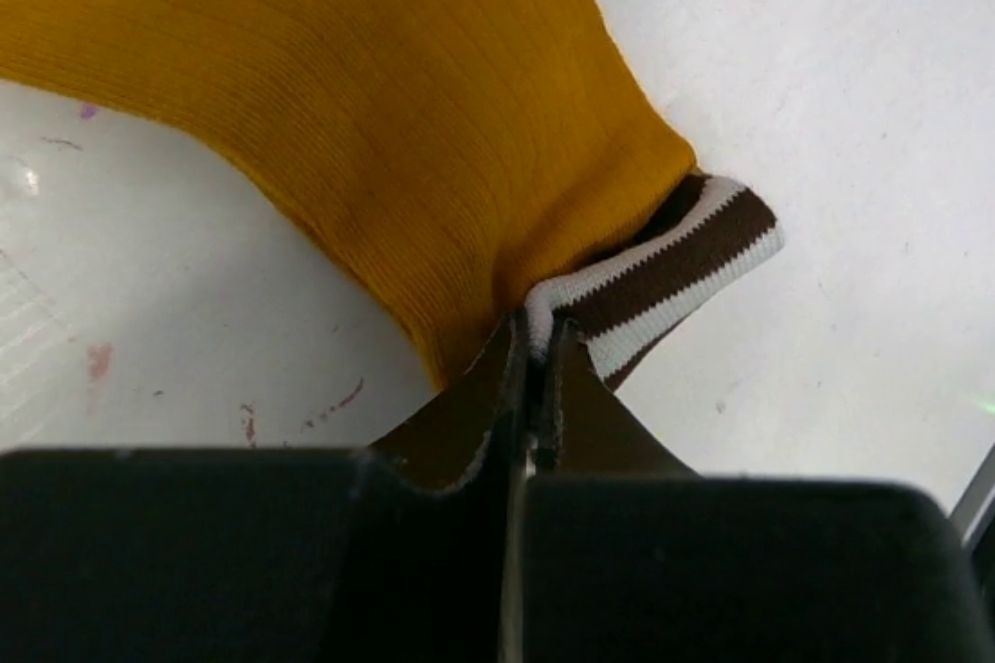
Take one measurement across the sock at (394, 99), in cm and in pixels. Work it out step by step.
Physical size: about 10.9 cm
Endpoints: (80, 99), (646, 99)
Apparent size = 646 - 80 = 566 px
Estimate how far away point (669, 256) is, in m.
0.151
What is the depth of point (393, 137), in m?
0.131
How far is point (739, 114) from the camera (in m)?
0.195
